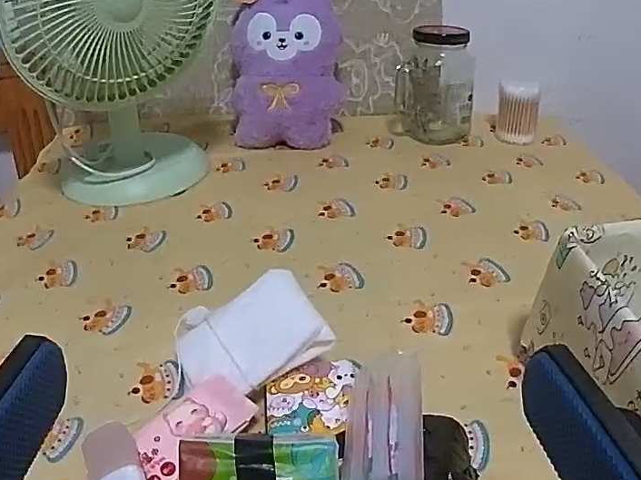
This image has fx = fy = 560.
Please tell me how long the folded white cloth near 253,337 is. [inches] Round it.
4
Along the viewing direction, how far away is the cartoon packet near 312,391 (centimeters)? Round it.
29
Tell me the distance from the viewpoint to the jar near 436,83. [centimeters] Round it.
66
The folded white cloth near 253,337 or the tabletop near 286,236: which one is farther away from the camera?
tabletop
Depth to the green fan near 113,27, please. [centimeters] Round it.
45
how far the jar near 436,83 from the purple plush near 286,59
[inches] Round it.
7
